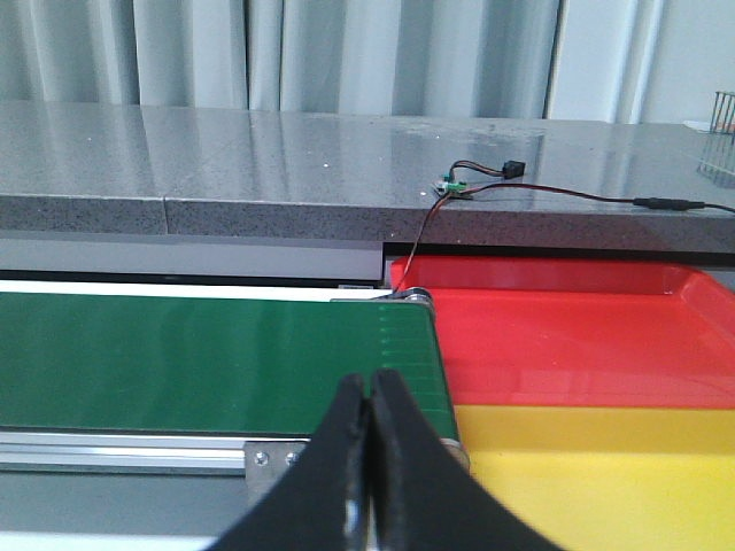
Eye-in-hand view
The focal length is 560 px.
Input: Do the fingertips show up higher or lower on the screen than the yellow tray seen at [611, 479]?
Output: higher
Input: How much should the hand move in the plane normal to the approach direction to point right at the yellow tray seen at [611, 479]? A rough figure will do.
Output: right 0.15 m; down 0.18 m
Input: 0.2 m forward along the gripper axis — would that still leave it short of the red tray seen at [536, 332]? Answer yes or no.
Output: yes
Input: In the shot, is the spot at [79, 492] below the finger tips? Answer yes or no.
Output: yes
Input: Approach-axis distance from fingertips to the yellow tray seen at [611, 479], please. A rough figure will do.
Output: 0.19 m
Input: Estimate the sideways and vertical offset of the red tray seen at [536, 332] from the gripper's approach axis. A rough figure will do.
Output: right 0.15 m; down 0.17 m
